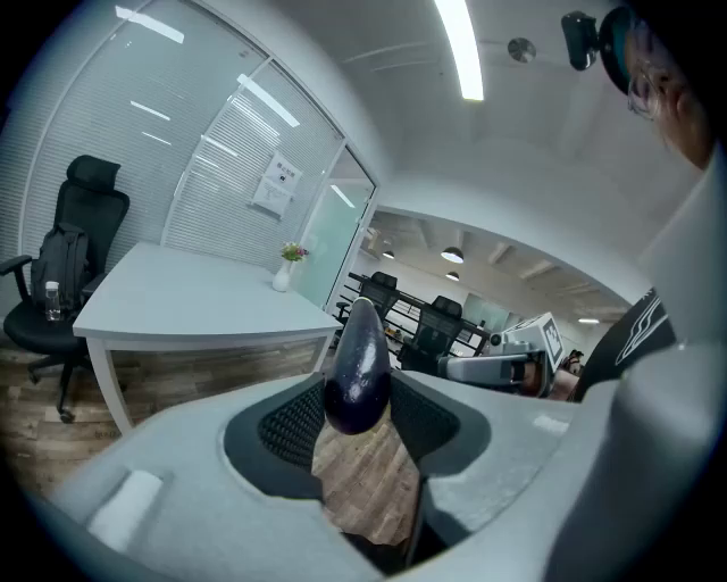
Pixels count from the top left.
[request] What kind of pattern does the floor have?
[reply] The floor has a wood-grain plank pattern.
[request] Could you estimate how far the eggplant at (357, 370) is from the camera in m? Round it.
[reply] about 0.1 meters
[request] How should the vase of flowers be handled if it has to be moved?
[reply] Hold the vase's body and keep it upright.
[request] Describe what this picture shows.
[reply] A gripper holds a dark purple eggplant in an office with a white table, black chairs, glass partitions and a person partly visible at the right.
